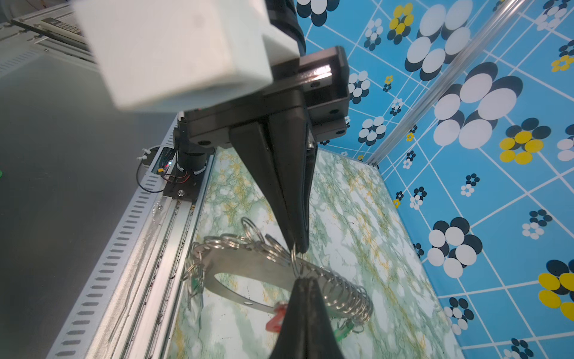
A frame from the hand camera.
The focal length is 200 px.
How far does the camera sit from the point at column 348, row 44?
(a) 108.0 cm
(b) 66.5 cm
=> b
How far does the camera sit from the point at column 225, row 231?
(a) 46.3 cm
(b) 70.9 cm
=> a
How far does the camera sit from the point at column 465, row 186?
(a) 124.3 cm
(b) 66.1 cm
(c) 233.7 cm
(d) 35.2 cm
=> b
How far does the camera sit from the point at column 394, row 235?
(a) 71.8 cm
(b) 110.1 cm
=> a
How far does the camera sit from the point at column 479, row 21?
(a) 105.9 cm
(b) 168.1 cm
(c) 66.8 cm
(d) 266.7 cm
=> c
